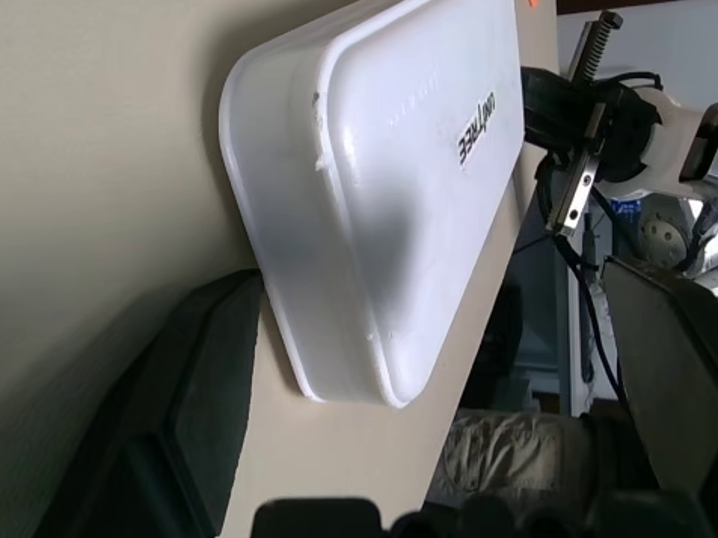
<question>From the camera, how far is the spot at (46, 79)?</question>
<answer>9.6 centimetres</answer>
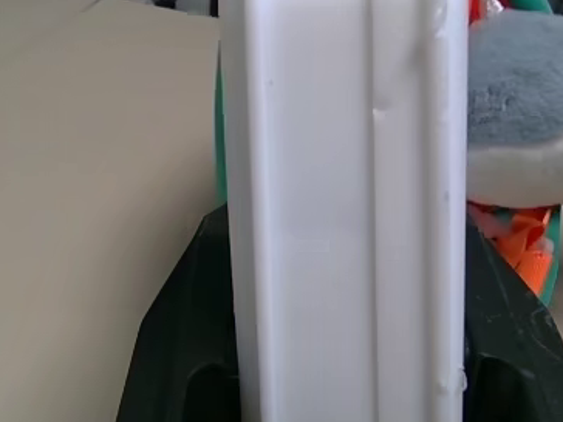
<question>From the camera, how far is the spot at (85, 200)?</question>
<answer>44.5 centimetres</answer>
